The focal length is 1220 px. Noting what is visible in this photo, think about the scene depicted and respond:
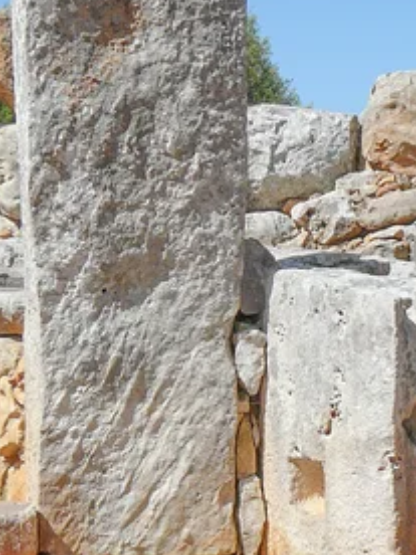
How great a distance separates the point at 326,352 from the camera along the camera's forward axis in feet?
14.2

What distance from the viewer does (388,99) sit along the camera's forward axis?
717 cm

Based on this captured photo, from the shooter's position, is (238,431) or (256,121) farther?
(256,121)

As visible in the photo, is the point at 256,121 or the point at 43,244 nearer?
the point at 43,244

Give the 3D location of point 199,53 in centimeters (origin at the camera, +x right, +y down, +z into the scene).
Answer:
(-3, -84, 452)

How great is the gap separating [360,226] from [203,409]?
261cm

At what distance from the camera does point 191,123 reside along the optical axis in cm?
454

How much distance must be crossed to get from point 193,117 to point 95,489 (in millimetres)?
1444

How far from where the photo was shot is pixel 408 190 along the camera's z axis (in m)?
7.12

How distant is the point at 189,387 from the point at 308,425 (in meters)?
0.51

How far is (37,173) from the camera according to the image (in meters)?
4.49

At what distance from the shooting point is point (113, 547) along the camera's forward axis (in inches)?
184

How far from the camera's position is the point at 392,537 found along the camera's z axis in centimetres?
408

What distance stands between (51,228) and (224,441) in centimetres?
105

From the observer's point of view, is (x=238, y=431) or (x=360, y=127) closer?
(x=238, y=431)

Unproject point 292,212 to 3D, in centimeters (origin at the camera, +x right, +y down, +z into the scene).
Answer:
(51, -39, 732)

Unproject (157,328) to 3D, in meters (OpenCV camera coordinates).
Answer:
(-0.19, 0.19, 4.62)

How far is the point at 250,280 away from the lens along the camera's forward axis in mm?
4745

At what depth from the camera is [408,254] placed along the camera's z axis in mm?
6873

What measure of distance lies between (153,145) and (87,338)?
758 millimetres

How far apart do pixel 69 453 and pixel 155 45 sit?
155 cm
